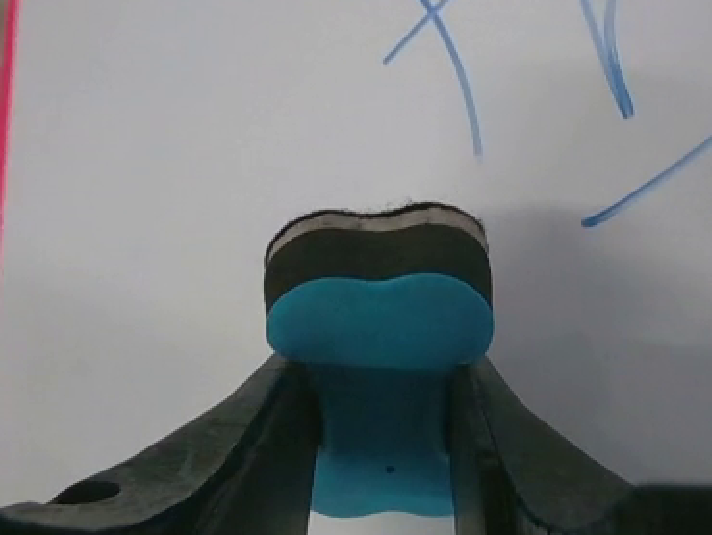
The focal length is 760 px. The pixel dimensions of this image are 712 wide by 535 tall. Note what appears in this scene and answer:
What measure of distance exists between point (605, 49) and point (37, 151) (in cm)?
23.8

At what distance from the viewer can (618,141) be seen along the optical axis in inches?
9.59

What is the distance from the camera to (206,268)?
31.1 cm

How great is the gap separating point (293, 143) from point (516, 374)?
0.119 meters

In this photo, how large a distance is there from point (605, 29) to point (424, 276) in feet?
0.540

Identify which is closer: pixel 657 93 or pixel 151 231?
pixel 657 93

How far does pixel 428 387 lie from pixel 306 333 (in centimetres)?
2.3

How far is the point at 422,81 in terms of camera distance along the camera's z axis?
266 mm

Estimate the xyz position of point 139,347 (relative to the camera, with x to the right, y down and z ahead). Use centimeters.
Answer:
(-9.2, 3.4, 32.9)

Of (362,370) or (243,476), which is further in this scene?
(362,370)

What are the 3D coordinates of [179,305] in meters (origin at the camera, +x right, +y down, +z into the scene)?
(-0.072, 0.015, 0.318)

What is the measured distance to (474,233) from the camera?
12.6cm

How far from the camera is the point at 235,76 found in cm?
29.3

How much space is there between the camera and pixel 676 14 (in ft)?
0.759

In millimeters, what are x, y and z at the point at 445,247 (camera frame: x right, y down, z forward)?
(14, -3, 119)

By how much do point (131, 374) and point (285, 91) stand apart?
0.140 m

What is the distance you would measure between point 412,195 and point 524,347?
0.067m

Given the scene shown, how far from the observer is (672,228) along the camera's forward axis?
9.49 inches

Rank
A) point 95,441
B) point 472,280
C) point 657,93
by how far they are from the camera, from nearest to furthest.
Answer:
point 472,280 < point 657,93 < point 95,441

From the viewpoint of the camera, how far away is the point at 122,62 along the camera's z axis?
0.311 meters

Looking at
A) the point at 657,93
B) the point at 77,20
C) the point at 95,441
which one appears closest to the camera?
the point at 657,93

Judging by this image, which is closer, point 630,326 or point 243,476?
point 243,476

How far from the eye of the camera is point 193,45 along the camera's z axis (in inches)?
11.74
